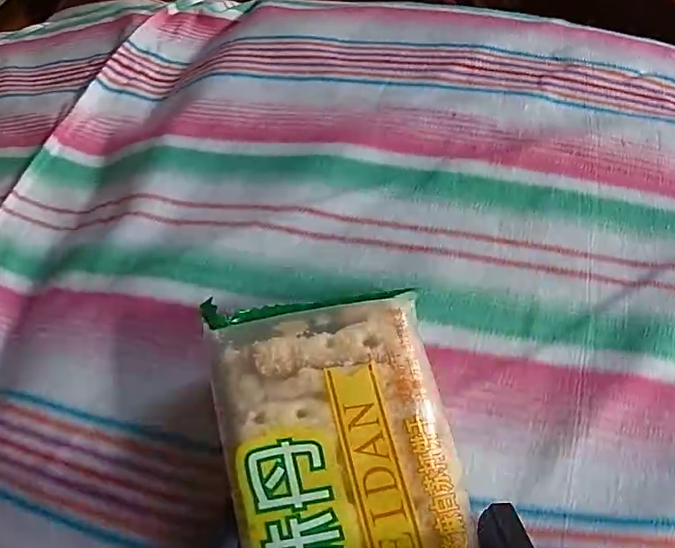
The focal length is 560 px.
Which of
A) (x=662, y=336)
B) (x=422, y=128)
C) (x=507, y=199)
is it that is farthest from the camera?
(x=422, y=128)

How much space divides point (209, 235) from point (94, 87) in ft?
0.42

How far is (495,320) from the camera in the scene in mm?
145

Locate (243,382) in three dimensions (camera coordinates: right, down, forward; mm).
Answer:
(-20, 23, 117)

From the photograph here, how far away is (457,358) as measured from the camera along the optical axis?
140mm

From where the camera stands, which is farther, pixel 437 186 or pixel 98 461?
pixel 437 186

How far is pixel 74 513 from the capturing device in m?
0.13

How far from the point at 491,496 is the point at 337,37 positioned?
0.651 feet

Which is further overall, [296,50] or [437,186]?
[296,50]

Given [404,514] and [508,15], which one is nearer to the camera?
[404,514]

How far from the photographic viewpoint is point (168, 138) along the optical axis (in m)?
0.20

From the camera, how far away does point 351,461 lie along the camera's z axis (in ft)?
0.35

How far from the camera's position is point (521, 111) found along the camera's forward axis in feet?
0.62

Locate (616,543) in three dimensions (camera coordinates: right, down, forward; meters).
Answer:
(0.066, 0.061, 0.107)

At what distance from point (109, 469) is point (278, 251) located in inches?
3.13

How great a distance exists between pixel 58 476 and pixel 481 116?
180 mm

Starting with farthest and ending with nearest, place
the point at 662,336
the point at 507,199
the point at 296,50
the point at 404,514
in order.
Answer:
the point at 296,50, the point at 507,199, the point at 662,336, the point at 404,514

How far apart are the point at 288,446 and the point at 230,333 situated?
0.03 metres

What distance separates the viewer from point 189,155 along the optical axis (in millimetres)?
197

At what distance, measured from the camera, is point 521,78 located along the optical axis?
0.661ft

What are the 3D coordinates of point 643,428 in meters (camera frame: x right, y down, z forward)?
(0.078, 0.037, 0.122)

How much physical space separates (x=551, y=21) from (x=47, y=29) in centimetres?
31.9

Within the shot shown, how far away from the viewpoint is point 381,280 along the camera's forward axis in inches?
6.15
